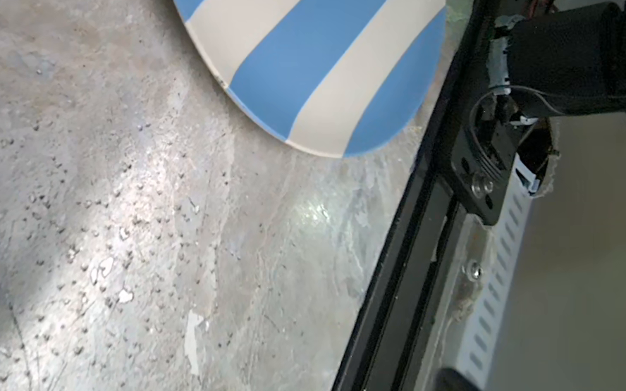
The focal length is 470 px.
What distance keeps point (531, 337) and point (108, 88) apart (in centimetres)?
35.2

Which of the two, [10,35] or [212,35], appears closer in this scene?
[10,35]

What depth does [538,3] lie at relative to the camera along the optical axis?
38.9 centimetres

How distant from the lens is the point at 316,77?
0.749 ft

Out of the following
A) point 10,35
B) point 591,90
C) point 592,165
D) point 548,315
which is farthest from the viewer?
point 592,165

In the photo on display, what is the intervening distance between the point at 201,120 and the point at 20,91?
2.79 inches

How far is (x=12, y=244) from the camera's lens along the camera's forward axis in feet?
0.432

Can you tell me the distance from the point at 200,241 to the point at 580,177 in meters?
0.395

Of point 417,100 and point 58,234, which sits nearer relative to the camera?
point 58,234

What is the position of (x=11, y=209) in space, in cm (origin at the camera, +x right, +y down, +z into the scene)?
(-9.1, 0.5, 13.0)

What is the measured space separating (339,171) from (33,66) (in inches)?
6.13

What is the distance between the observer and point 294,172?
0.225 m

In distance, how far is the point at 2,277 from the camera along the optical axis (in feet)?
0.428

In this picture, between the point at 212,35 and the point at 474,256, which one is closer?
the point at 212,35

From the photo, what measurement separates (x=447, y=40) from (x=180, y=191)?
0.217m

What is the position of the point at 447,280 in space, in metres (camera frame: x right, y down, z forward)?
(0.074, 0.043, 0.318)

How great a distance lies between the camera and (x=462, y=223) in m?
0.333

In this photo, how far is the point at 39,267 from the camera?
13.9 cm

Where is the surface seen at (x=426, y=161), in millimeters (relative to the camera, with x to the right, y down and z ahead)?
(63, -21, 304)

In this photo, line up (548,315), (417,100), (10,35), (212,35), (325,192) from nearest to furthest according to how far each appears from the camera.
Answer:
(10,35), (212,35), (325,192), (417,100), (548,315)

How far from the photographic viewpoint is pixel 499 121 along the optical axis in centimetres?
33.8

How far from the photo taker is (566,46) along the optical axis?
31.6cm

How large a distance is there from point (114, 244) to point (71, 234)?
0.053 feet
